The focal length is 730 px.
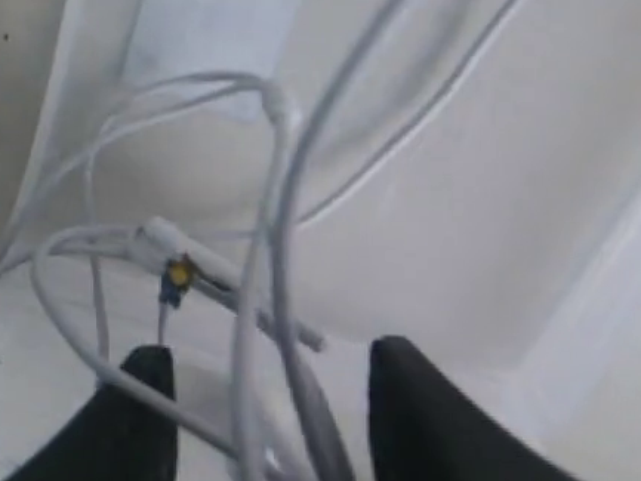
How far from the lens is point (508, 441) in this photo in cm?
8.8

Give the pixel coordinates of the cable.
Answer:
(271, 184)

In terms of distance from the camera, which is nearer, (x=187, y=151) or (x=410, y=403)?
(x=410, y=403)

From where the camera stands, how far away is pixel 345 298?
153 mm

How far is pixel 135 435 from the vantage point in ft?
0.301

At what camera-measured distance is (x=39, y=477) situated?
80mm

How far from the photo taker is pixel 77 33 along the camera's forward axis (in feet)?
0.398

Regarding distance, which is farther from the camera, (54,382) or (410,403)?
(54,382)

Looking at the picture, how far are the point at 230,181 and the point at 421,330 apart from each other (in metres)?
0.053

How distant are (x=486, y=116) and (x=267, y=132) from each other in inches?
1.57

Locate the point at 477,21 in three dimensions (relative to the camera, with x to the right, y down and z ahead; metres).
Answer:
(0.027, -0.038, 0.126)

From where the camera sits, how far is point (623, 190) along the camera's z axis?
0.145 metres

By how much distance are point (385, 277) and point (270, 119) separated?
42 mm

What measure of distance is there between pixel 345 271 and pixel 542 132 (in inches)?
1.80

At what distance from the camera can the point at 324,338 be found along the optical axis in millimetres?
154

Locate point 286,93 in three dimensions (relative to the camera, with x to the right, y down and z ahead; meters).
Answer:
(-0.006, -0.026, 0.130)

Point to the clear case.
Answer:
[499, 209]

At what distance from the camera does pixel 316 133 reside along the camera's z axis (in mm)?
134

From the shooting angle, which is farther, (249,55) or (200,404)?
(200,404)
